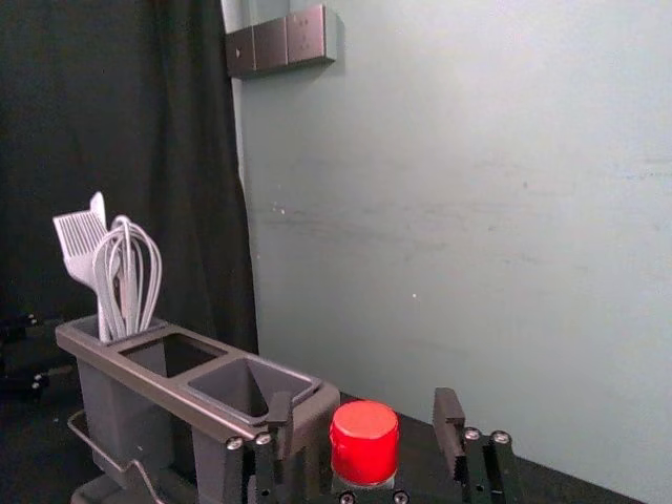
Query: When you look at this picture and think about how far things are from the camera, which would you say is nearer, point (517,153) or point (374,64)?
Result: Point (517,153)
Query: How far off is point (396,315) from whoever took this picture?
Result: Approximately 808 mm
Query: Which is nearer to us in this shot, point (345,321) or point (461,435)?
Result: Point (461,435)
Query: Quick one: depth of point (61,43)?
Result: Approximately 710 mm
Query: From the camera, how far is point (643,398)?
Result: Approximately 594 mm
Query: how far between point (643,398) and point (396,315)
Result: Approximately 401 mm
